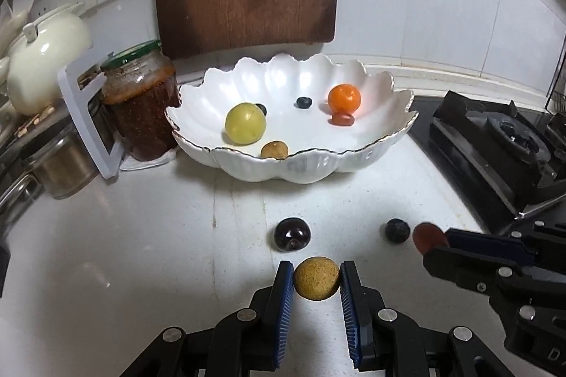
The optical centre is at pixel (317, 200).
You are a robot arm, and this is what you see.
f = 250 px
(1) Where is the dark grape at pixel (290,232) located with respect to the camera? Answer as x, y, z in metres, with axes x right, y forward, z up.
Solution: [-0.019, 0.186, -0.021]
